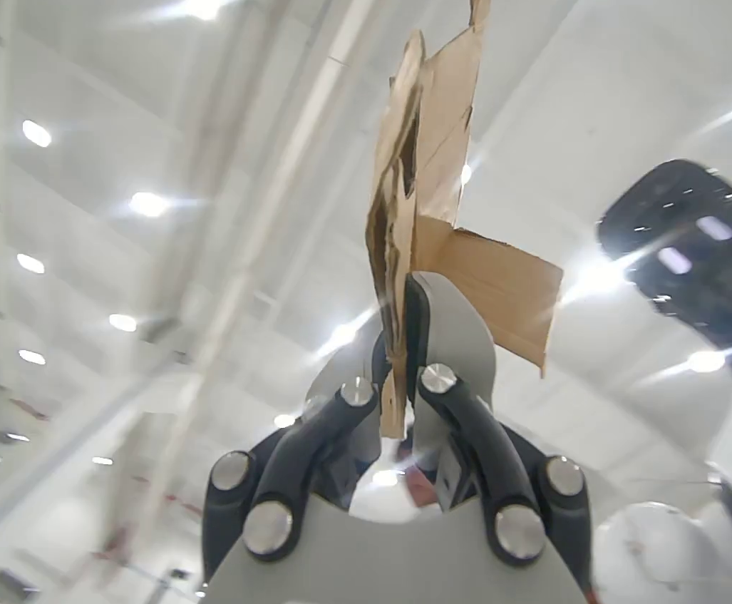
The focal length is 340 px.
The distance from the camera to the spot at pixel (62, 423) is 485.2 cm.
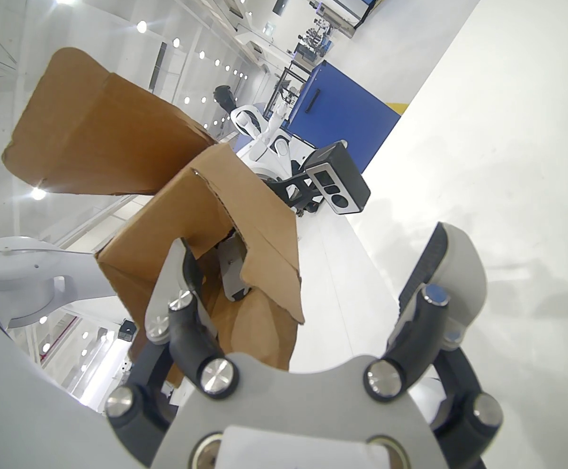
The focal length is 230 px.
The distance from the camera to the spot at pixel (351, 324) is 142.5 cm.
